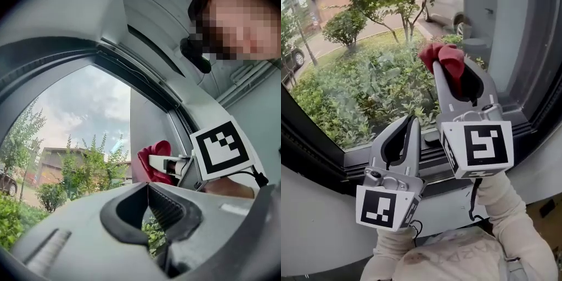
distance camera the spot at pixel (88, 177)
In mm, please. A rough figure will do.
1813 millimeters

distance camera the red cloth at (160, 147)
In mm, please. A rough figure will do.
194 millimeters

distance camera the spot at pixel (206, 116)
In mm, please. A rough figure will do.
450 millimeters

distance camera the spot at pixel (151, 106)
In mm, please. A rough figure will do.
1079 millimeters

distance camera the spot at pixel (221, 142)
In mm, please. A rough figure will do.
70 millimeters

